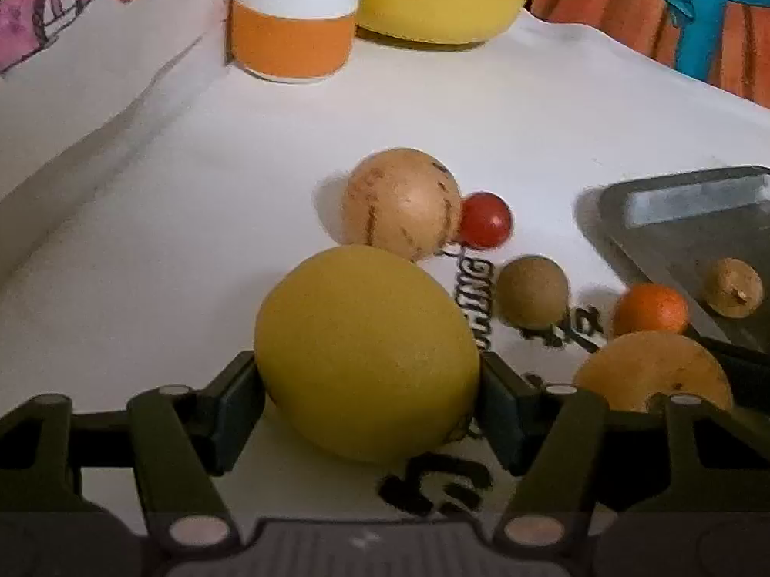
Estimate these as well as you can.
Prompt: For the red cherry tomato located at (x=483, y=216) to have a smaller x coordinate than the lemon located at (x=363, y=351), which way must the x-axis increase across the image: left or right?
Response: left

Prompt: To find the red cherry tomato located at (x=483, y=216) in the image after spotting the lemon, should I look right or left?
Response: right

Prompt: A shout from the camera bounces off each object. Which of the red cherry tomato located at (x=483, y=216) or the lemon sends its echo back quicker?
Response: the lemon

